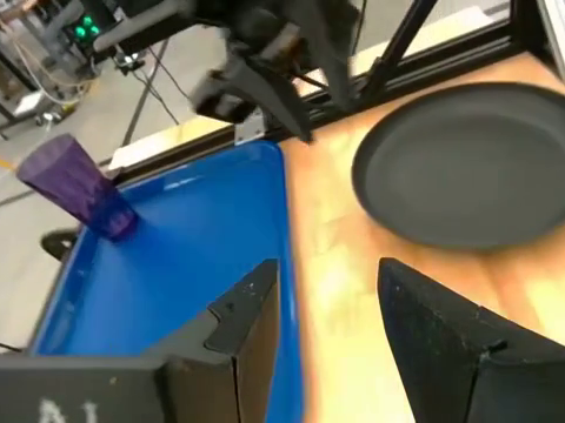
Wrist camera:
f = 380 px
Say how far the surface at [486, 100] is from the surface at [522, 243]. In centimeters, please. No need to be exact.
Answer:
21
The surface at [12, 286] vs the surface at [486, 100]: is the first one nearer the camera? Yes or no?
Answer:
No.
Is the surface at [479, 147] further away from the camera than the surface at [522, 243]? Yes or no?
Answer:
Yes.
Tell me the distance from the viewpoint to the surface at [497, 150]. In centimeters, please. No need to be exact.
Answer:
42
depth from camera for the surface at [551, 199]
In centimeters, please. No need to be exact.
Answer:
35
